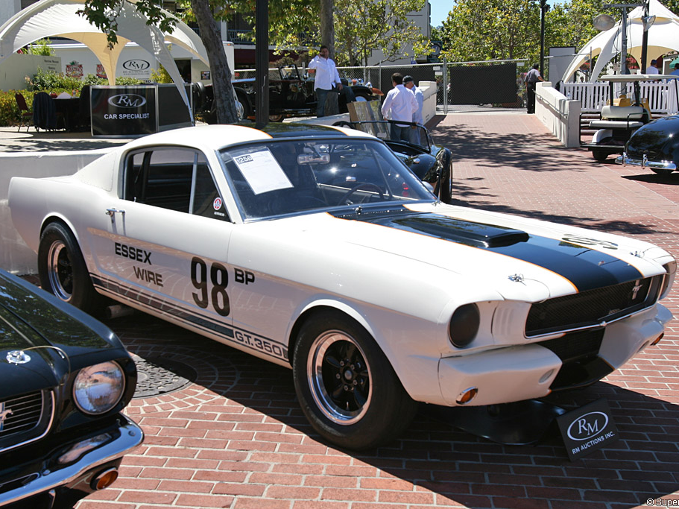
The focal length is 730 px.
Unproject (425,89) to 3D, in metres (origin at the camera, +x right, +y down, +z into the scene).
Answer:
(3.12, -5.98, 26.30)

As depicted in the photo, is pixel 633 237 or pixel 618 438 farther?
pixel 633 237

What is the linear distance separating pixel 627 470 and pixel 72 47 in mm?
38347

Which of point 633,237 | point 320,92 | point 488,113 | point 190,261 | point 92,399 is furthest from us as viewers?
point 488,113

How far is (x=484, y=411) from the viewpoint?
389 cm

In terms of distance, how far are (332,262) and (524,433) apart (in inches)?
51.5

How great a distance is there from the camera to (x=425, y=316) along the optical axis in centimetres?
324

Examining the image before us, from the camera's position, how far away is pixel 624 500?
3330 mm

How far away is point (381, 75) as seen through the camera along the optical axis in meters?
33.9

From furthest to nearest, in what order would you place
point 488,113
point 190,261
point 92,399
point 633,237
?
point 488,113, point 633,237, point 190,261, point 92,399

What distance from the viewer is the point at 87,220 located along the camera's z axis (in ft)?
17.6

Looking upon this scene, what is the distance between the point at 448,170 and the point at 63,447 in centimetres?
739

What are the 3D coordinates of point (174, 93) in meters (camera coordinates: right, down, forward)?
(-4.49, -4.39, 19.80)

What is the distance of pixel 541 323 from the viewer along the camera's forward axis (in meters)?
3.43

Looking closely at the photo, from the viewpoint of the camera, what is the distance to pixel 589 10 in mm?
52478

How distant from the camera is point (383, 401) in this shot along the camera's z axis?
350 centimetres

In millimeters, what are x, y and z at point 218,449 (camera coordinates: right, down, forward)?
(-635, 1027, 3821)

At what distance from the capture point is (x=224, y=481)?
11.5ft

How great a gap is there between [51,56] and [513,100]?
2236 cm

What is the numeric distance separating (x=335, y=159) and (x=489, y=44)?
4402cm

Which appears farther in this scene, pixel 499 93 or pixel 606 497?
pixel 499 93

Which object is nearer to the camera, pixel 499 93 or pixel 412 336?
pixel 412 336

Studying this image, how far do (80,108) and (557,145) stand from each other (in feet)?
44.7
